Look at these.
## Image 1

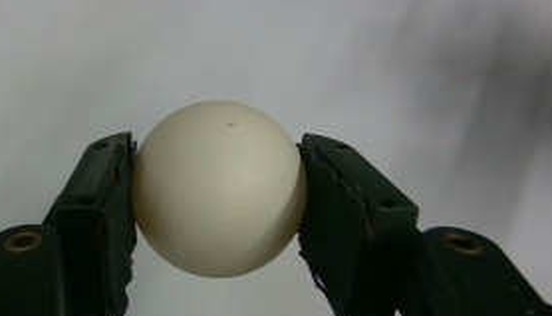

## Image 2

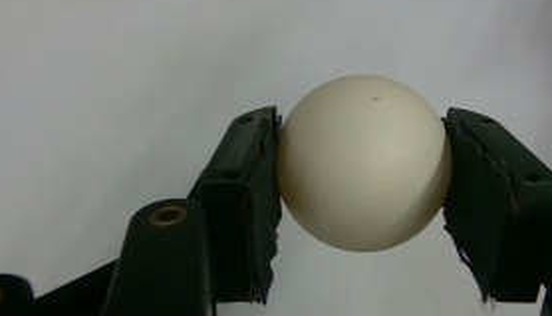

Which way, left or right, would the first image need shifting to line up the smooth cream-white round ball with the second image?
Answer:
right
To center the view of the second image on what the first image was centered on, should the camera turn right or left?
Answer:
right
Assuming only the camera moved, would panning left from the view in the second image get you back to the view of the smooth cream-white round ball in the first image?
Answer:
no
